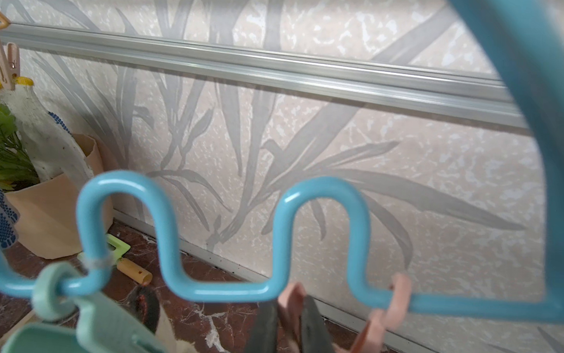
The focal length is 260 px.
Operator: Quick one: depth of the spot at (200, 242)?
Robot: The spot at (200, 242) sits about 59.2cm away.
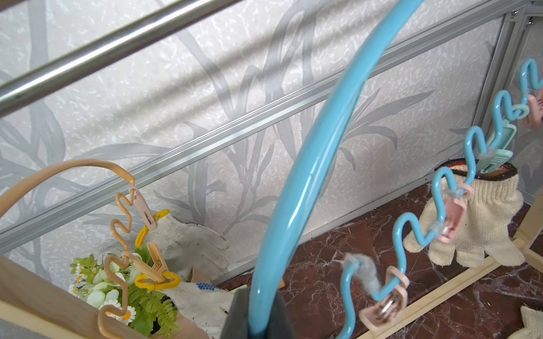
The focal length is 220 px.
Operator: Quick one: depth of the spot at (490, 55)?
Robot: The spot at (490, 55) sits about 54.3cm away.
